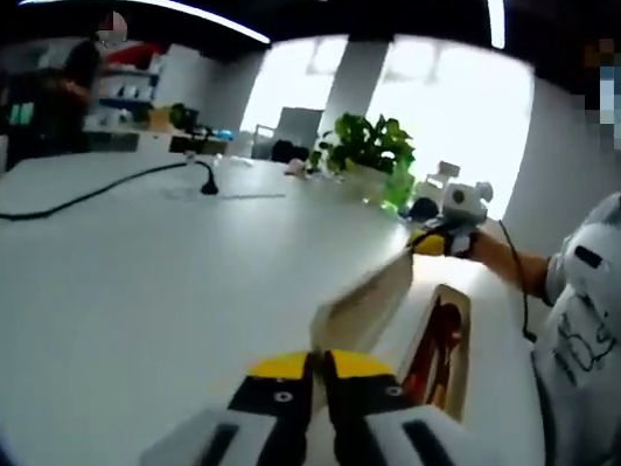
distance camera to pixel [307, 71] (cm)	307
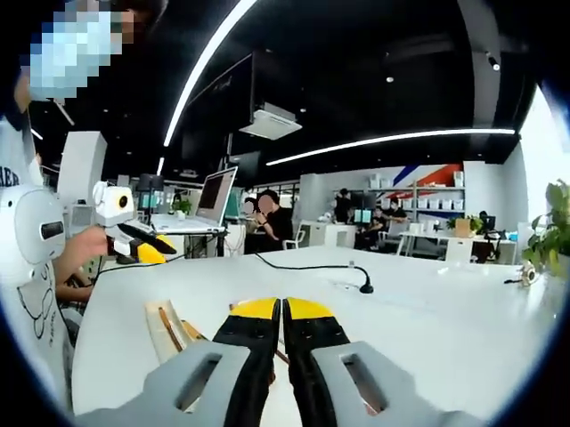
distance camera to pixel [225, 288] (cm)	41
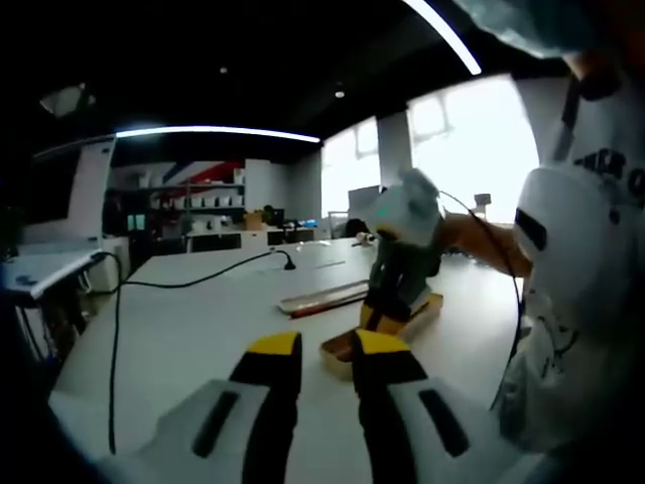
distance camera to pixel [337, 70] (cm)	225
